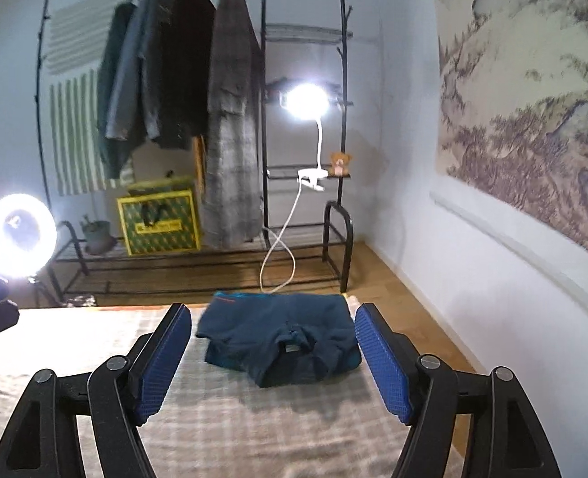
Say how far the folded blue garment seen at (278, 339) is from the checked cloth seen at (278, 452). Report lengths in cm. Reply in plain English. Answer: roughly 21.7 centimetres
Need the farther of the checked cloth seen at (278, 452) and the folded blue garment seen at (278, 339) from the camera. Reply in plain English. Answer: Farther: the folded blue garment
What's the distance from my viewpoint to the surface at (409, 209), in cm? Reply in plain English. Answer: Roughly 142.0 centimetres from the viewpoint.
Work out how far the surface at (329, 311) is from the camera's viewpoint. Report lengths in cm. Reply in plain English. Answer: The depth is 59.8 centimetres.
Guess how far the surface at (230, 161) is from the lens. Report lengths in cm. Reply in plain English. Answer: Maybe 95.4 centimetres.
